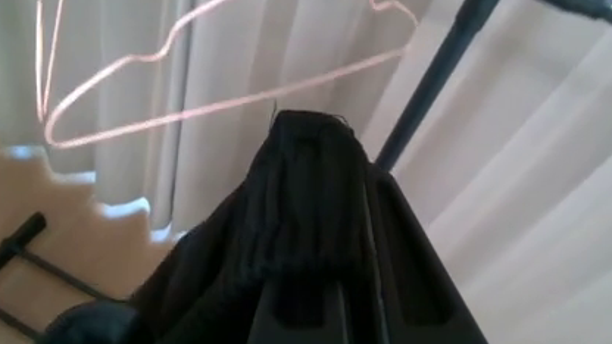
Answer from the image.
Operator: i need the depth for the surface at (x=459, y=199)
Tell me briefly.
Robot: The surface at (x=459, y=199) lies at roughly 39.3 in from the camera.
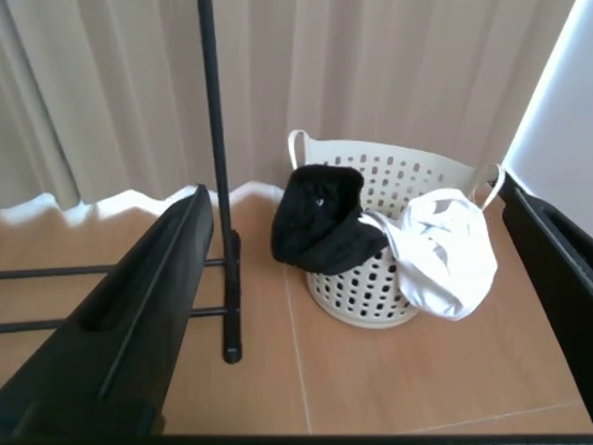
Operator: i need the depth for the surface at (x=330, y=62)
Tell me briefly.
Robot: The surface at (x=330, y=62) lies at roughly 44.4 in from the camera.
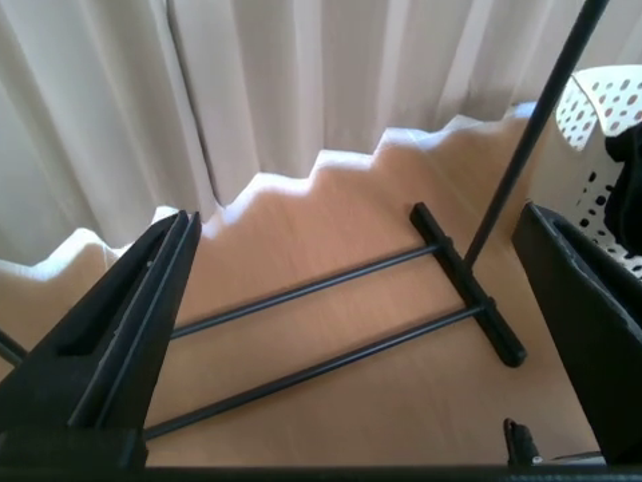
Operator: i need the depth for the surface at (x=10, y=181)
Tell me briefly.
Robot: The surface at (x=10, y=181) lies at roughly 31.4 in from the camera.
